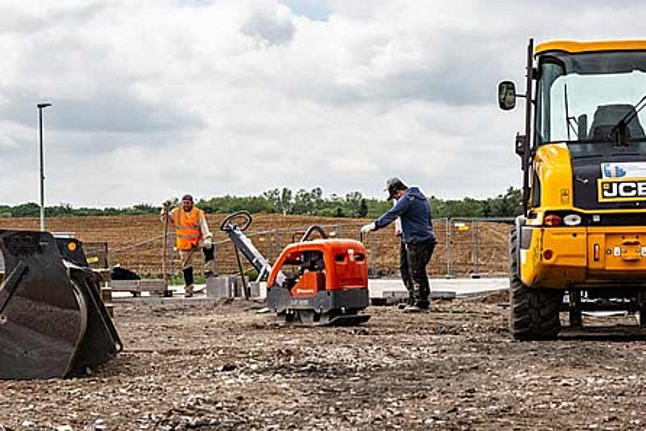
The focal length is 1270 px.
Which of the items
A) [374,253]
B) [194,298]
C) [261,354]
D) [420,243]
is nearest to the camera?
[261,354]

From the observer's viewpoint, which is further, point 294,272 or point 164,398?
point 294,272

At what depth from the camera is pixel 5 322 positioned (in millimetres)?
9132

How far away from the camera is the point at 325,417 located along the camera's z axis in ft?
24.6

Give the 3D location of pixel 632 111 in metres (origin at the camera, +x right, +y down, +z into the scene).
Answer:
(3.08, -1.04, 12.57)

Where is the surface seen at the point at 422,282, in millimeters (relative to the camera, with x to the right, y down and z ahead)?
(1390, 933, 17742)

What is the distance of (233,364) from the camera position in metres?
10.0

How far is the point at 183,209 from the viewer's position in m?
22.0

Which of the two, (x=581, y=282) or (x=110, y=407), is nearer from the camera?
(x=110, y=407)

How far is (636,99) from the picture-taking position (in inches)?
498

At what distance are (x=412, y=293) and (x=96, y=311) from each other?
8.76 metres

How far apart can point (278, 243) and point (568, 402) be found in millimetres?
22538

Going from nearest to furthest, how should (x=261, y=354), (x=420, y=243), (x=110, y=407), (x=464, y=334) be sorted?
(x=110, y=407)
(x=261, y=354)
(x=464, y=334)
(x=420, y=243)

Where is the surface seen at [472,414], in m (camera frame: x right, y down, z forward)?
(0.89, 1.18, 7.55)

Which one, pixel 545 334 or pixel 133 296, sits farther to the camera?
pixel 133 296

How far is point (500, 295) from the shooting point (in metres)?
21.4

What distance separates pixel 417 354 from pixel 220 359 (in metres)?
1.76

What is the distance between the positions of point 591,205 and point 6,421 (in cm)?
641

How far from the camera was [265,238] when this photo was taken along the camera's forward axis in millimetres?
31384

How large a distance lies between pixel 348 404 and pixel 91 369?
2.39 metres

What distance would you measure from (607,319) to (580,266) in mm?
4755

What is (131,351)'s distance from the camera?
449 inches

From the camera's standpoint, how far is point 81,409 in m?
7.46
